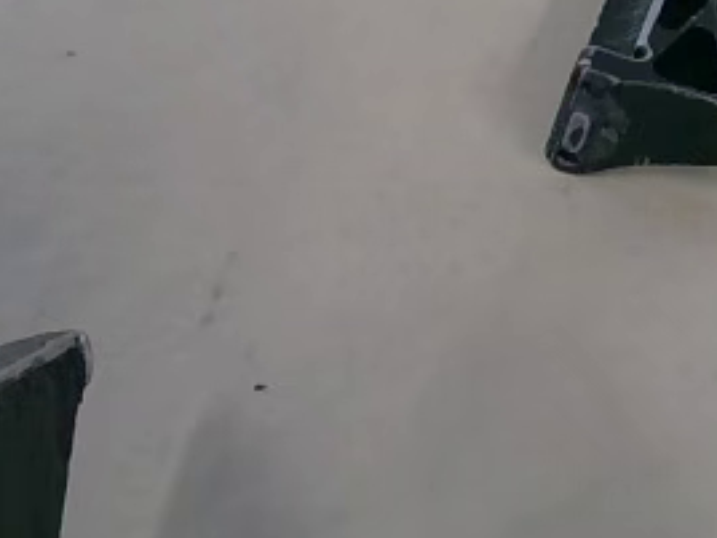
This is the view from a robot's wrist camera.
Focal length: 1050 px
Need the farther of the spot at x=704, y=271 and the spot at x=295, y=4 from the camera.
spot at x=295, y=4
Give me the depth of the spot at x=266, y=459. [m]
0.128
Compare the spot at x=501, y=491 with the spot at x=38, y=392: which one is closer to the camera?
spot at x=38, y=392
